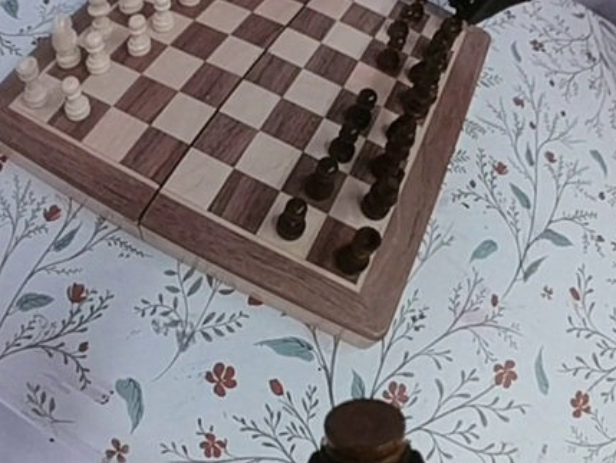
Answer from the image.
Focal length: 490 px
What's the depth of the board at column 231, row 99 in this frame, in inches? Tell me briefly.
About 11.6 in.
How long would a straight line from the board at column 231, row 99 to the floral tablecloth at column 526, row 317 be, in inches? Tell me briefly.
9.2 in or so.
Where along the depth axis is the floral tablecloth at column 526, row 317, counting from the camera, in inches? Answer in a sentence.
It's about 11.6 in away.
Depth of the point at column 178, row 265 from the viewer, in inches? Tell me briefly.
Somewhere near 10.6 in.
